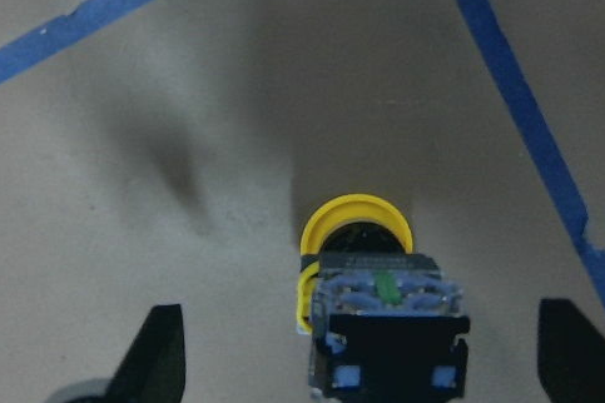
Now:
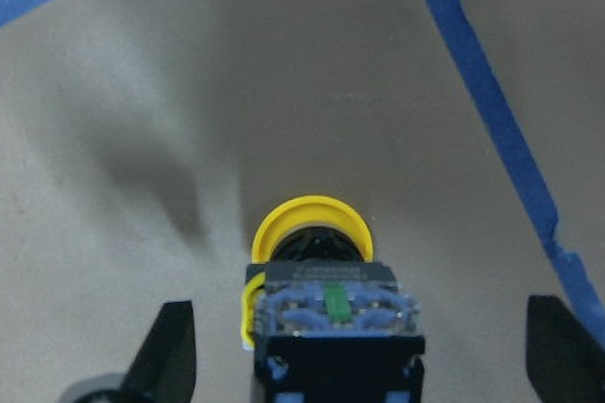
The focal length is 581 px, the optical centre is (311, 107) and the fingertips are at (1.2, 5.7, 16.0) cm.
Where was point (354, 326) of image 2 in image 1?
[405, 307]
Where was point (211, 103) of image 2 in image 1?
[265, 109]
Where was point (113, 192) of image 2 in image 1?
[175, 190]
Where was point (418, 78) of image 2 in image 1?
[456, 85]
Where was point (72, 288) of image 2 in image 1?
[135, 278]
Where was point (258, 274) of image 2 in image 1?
[312, 264]
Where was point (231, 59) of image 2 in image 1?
[284, 69]
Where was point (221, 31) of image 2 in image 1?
[275, 44]
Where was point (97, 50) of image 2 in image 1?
[163, 61]
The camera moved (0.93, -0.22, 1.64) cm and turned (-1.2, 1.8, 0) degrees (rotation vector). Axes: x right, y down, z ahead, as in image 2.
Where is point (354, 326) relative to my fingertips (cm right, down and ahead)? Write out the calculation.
Match in image 1: (405, 307)
Lens distortion: small
Without the rotation = (405, 307) rotated by (1.2, -1.8, 0) degrees = (386, 293)
Shift in y = 293 - 326 = -33 px
Pixels from centre = 293 - 107 = 186 px
Depth = (focal length × move down - pixels from centre × move ahead) / shift = (581 × (-0.22) - 186 × 1.64) / (-33) = (-127.82 - 305.04) / (-33) = -432.86 / (-33) = 13.1 cm
Right of the camera = (x - centre x) × depth / focal length = (354 - 311) × 13.1 / 581 = 1.0 cm
Down from the camera = (y - centre y) × depth / focal length = (326 - 107) × 13.1 / 581 = 4.9 cm
Offset = (right, down, depth) - fingertips = (1.0, 4.9, 13.1) - (1.2, 5.7, 16.0) = (-0.2, -0.8, -2.9) cm
Between the fingers? maybe
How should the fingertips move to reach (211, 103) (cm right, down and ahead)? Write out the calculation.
Match in image 1: (265, 109)
Lens distortion: small
Without the rotation = (265, 109) rotated by (1.2, -1.8, 0) degrees = (247, 97)
Shift in x = 247 - 211 = 36 px
Pixels from centre = 247 - 311 = -64 px
Depth = (focal length × move right - pixels from centre × move ahead) / shift = (581 × 0.93 - (-64) × 1.64) / 36 = (540.33 - (-104.96)) / 36 = 645.29 / 36 = 17.9 cm
Right of the camera = (x - centre x) × depth / focal length = (211 - 311) × 17.9 / 581 = -3.1 cm
Down from the camera = (y - centre y) × depth / focal length = (103 - 107) × 17.9 / 581 = -0.1 cm
Offset = (right, down, depth) - fingertips = (-3.1, -0.1, 17.9) - (1.2, 5.7, 16.0) = (-4.3, -5.8, 1.9) cm
Between the fingers? no
